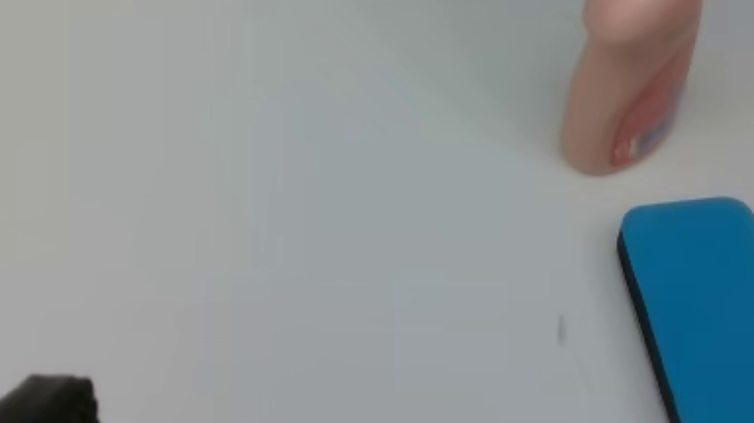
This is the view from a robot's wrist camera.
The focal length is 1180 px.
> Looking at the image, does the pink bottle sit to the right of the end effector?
yep
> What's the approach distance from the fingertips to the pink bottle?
about 11.5 in
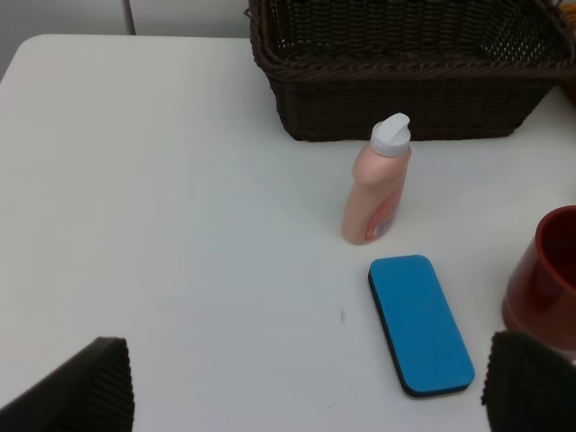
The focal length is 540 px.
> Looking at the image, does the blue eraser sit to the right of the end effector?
yep
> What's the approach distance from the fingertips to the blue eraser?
about 9.7 in
